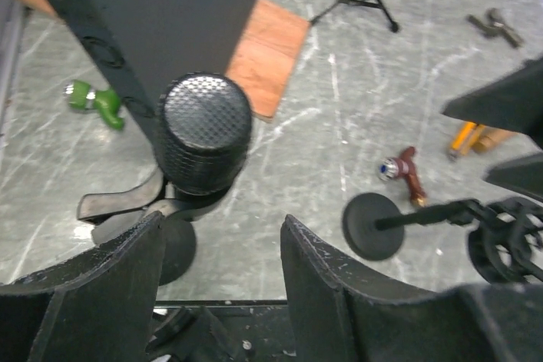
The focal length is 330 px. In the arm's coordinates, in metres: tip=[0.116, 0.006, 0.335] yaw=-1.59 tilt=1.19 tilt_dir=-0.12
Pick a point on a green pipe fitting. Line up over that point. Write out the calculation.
Green pipe fitting: at (87, 100)
Spot straight below the gripper: (170, 258)
Gap right in the image ≈ -0.130 m
Gap up in the image ≈ 0.209 m
Image right, in the arm's axes = (cos(yaw), sin(yaw)) = (cos(-1.59), sin(-1.59)) = (-0.019, -1.000)
Image up, in the arm's axes = (-sin(yaw), cos(yaw)) = (1.000, -0.019)
Move = gap right * image right + gap up * image up = -0.130 * (-0.019, -1.000) + 0.209 * (1.000, -0.019) = (0.211, 0.126) m
Target = tip + move = (0.116, 0.006) + (0.211, 0.126) = (0.327, 0.132) m
Distance to move = sqrt(0.211^2 + 0.126^2) = 0.246 m
Lined up before the move (within 0.02 m)? 0.246 >= 0.02, so no
